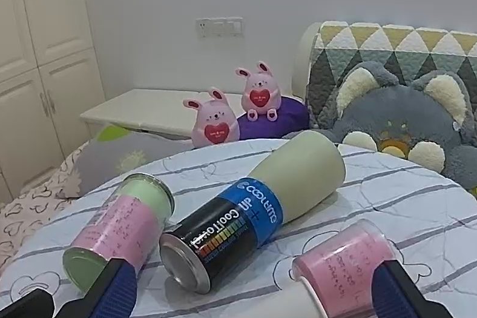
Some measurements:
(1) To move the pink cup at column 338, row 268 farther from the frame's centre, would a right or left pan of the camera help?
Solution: left
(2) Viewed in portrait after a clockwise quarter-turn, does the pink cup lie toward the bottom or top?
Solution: bottom
